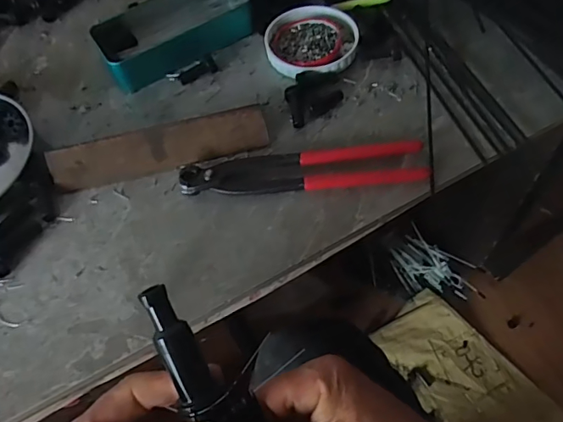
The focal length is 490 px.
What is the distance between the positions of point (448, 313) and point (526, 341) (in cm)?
18.3

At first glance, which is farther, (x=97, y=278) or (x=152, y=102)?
(x=152, y=102)

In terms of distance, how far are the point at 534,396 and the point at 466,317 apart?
20.8 centimetres

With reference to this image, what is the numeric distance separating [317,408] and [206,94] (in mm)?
320

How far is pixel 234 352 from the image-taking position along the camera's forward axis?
0.551m

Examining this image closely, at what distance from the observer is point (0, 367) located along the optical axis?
0.354m

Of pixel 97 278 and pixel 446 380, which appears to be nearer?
pixel 97 278

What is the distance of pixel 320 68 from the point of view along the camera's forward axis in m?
0.464

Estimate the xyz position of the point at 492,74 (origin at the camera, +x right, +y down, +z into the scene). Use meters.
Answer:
(0.197, -0.128, 0.455)

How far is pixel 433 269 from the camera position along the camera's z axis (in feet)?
3.694

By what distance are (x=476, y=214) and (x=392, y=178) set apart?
2.129 feet

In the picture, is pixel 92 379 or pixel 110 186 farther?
pixel 110 186

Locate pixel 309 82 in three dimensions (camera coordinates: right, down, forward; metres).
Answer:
(0.026, -0.118, 0.455)

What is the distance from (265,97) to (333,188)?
12.0 centimetres

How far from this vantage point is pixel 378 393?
25.6 cm

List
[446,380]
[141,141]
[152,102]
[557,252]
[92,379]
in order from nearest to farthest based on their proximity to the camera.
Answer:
[92,379] → [141,141] → [152,102] → [446,380] → [557,252]

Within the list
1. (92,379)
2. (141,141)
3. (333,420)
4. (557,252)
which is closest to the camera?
(333,420)

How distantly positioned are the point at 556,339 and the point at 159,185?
1036 millimetres

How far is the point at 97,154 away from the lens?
0.420 meters

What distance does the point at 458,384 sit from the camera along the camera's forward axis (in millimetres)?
1062

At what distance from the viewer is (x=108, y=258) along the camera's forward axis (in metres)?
0.390

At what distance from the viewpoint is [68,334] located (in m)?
0.360

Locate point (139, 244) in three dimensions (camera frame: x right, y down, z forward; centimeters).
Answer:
(-11.1, 2.6, 39.3)
